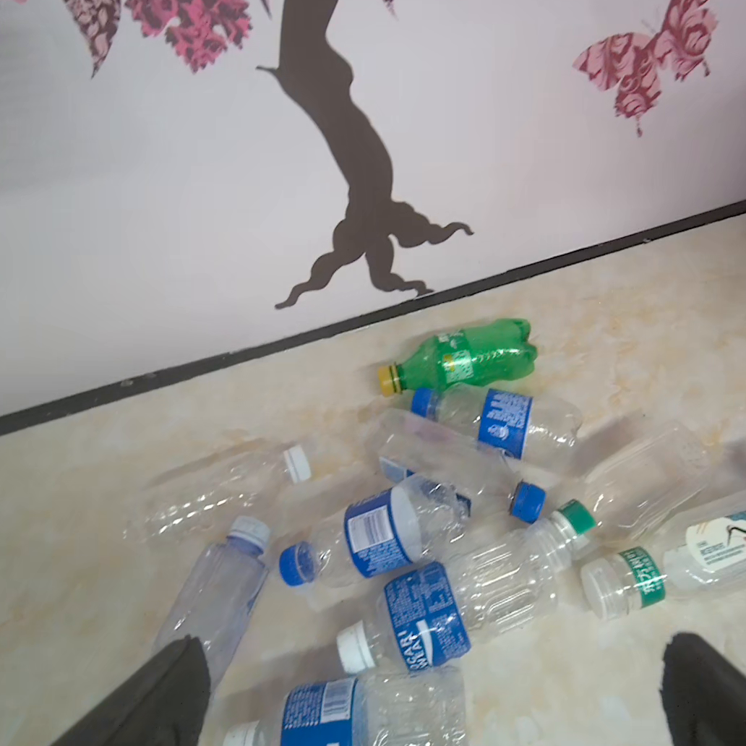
Suppose someone rolled the white cap at pixel <352, 641> directly at the green bottle at pixel <477, 355>. Would it head toward the right or left of the photo? right
Going from the top of the image toward the bottom, which do you get to later: the green bottle at pixel <477, 355> or the white cap at pixel <352, 641>? the white cap
If the arm swaps the places of the white cap at pixel <352, 641> and the green bottle at pixel <477, 355>, which way does the green bottle at pixel <477, 355> travel in the image, left or right? left
